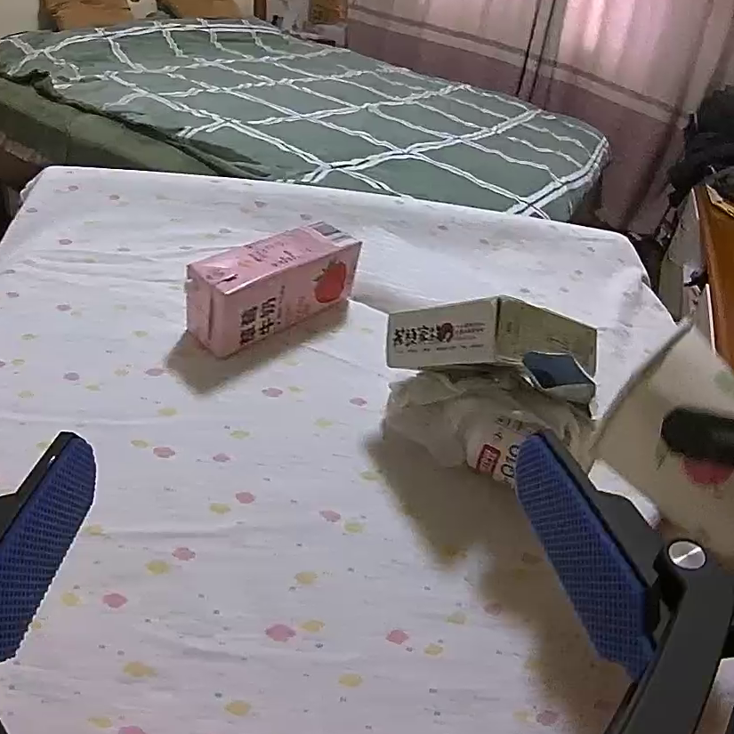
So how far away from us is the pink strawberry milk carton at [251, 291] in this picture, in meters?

0.319 m

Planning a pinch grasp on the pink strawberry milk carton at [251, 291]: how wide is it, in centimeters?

5.9 cm

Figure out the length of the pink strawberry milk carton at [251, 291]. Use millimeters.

127 mm

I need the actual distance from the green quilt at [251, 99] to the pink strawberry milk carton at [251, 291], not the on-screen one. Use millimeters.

1378 mm

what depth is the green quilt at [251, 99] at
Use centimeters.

156.3 cm

